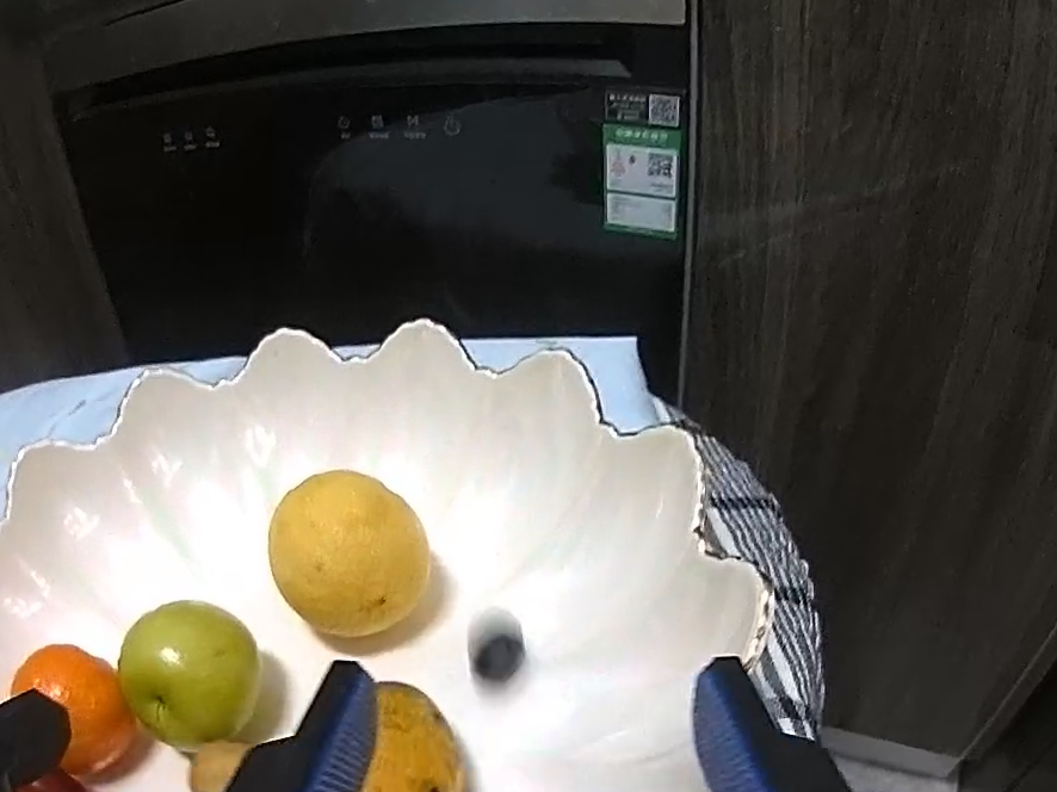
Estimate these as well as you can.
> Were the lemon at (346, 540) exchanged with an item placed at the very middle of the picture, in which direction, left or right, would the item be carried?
left
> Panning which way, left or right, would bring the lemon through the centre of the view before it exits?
left
